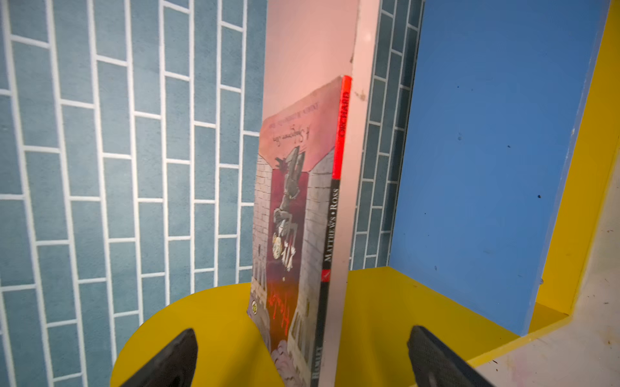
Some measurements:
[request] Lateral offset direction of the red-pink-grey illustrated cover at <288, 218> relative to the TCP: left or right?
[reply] left
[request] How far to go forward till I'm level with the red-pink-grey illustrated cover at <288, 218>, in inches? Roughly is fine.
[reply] around 3 in
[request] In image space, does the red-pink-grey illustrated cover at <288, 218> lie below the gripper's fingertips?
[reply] no
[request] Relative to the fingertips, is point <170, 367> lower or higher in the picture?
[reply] lower
